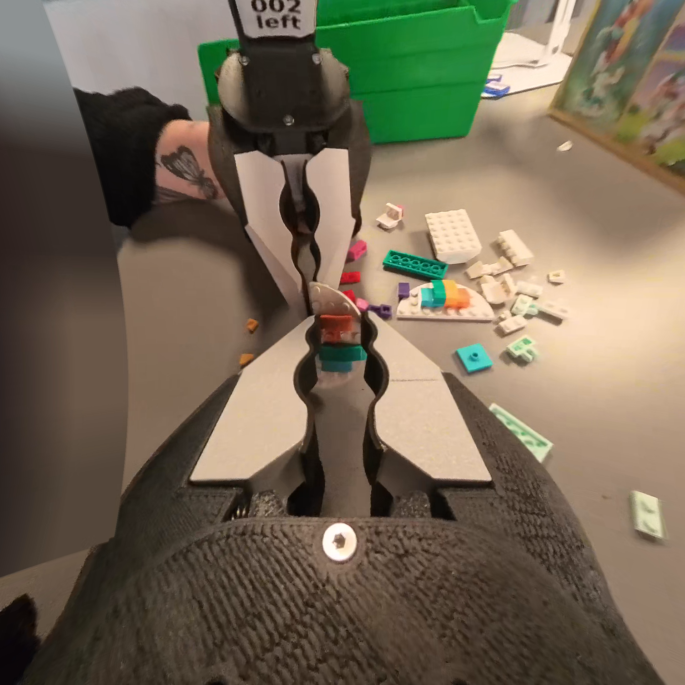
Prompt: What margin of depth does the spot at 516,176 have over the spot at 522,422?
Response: I'd say 0.125 m.

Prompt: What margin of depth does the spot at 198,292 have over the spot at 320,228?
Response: I'd say 0.080 m.

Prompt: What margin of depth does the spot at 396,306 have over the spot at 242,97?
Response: I'd say 0.053 m.

